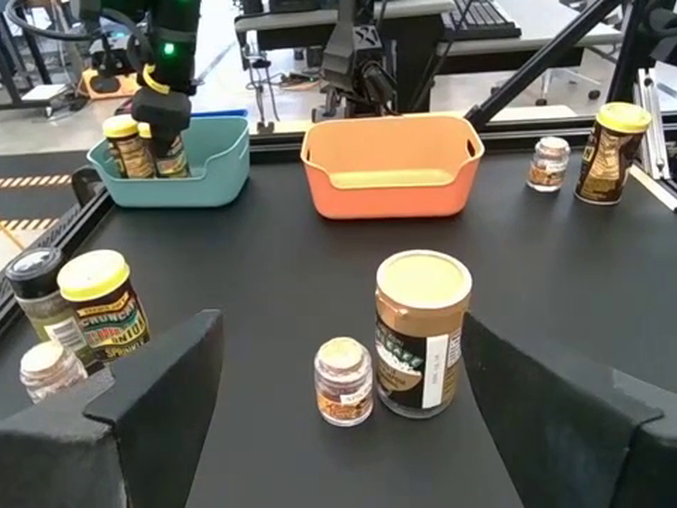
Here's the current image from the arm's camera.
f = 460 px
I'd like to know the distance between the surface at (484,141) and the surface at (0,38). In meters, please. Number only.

4.311

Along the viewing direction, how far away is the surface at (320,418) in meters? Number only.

0.344

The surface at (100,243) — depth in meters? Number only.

0.552

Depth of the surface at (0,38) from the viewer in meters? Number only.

3.446

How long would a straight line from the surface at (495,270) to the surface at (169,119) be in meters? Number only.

0.380

